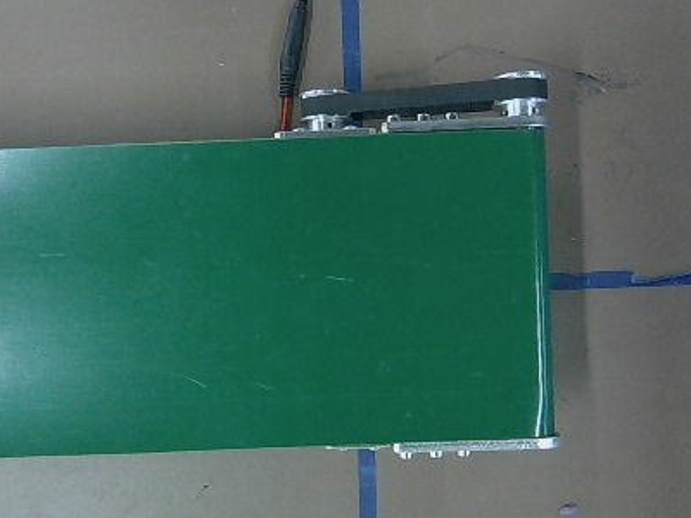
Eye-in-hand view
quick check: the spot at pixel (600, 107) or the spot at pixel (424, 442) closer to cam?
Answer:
spot at pixel (424, 442)
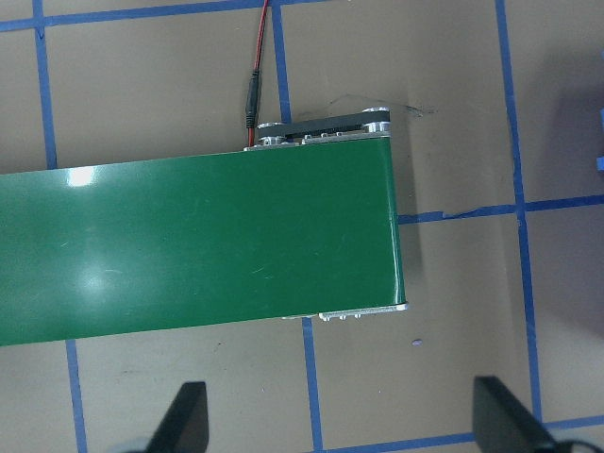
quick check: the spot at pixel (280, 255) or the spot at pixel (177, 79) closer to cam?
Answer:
spot at pixel (280, 255)
